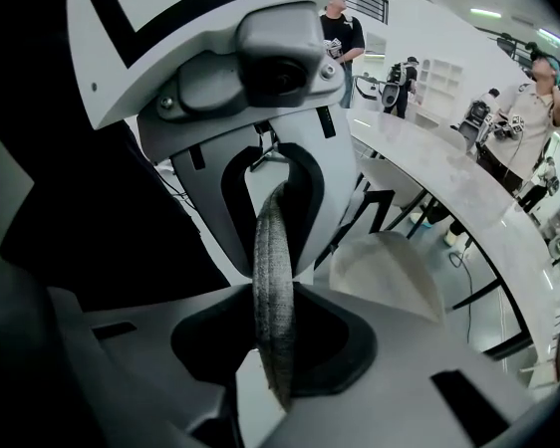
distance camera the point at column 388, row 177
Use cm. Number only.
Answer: 73.7
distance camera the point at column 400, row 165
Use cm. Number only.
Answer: 28.4
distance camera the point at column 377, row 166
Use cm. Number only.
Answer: 81.2
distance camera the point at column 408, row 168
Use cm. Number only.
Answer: 27.6
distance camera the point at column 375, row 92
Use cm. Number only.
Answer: 233.8
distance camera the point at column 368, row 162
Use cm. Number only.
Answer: 83.3
